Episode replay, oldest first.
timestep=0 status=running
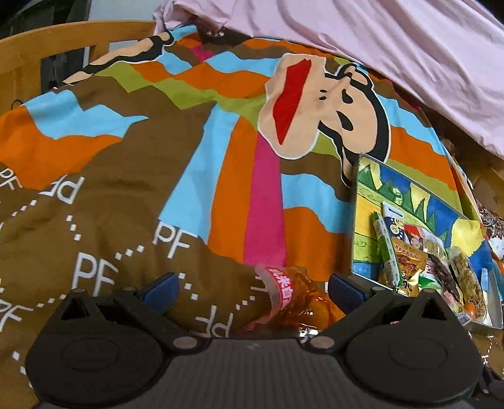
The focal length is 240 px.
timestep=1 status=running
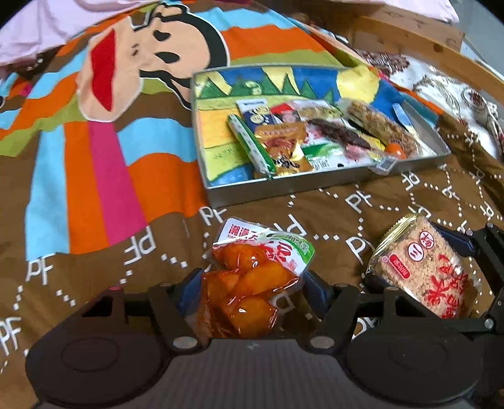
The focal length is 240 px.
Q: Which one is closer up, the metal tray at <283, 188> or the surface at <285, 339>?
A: surface at <285, 339>
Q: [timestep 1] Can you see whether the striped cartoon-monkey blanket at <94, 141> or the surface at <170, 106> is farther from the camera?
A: surface at <170, 106>
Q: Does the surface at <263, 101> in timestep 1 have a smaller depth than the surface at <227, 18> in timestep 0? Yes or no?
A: Yes
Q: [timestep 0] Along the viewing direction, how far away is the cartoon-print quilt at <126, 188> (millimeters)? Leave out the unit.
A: 158
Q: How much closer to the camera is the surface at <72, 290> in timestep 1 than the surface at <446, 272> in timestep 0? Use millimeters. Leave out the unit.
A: 98
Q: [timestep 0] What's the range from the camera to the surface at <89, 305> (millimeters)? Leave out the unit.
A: 69
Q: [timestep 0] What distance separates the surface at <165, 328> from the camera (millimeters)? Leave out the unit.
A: 65
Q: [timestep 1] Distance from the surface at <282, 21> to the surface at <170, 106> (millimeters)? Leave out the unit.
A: 367
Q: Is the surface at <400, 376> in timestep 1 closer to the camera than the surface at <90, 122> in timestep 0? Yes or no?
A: Yes
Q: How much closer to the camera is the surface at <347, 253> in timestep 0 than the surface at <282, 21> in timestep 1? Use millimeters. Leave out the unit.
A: 153
